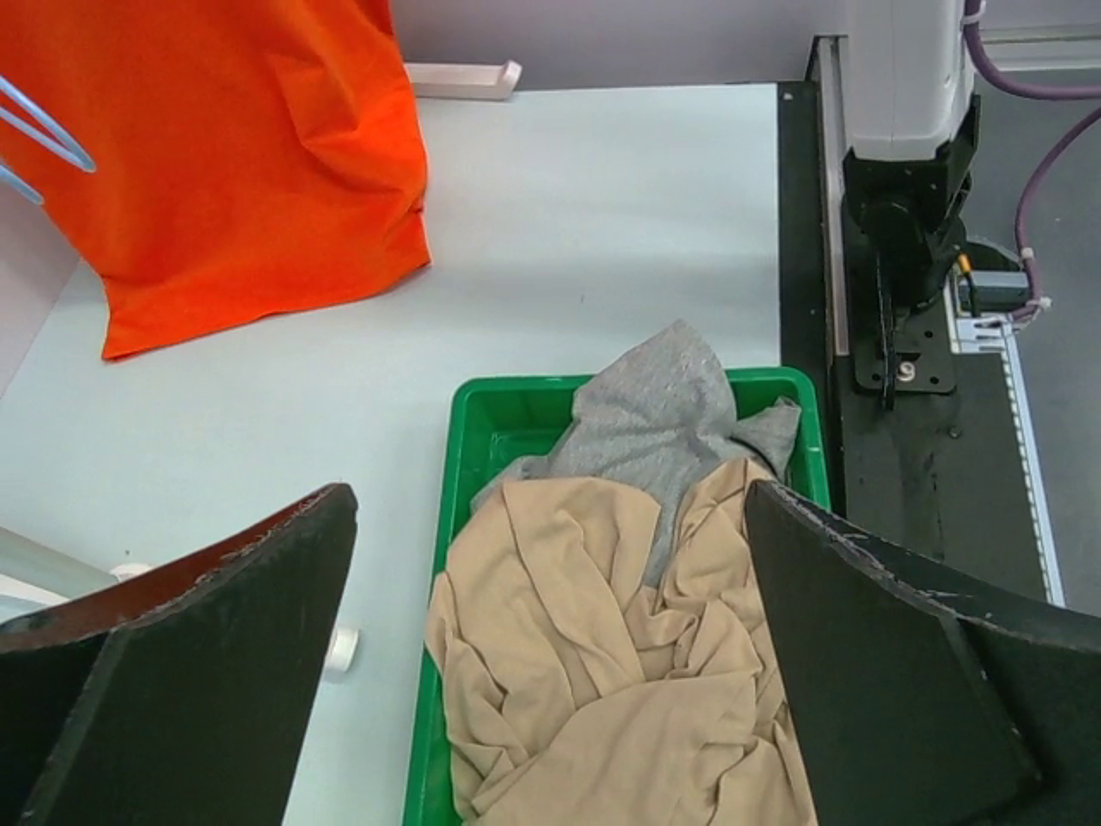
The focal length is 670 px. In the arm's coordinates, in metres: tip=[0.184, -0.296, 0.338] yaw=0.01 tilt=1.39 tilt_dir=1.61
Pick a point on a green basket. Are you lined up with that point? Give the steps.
Green basket: at (491, 413)
Going straight down, the gripper lands at: (629, 677)
Error right in the picture ≈ -0.093 m
Error up in the picture ≈ 0.189 m
Picture right, in the arm's axes = (cos(yaw), sin(yaw)) = (cos(0.01), sin(0.01)) = (1.000, 0.010)
Picture up, in the arm's axes = (-sin(yaw), cos(yaw)) = (-0.010, 1.000)
Move = error right * picture right + error up * picture up = -0.093 * (1.000, 0.010) + 0.189 * (-0.010, 1.000) = (-0.095, 0.188) m
Target = tip + move = (0.184, -0.296) + (-0.095, 0.188) = (0.089, -0.108) m
Length of the move = sqrt((-0.095)^2 + 0.188^2) = 0.211 m
Lined up (within 0.02 m)? 0.211 >= 0.02, so no
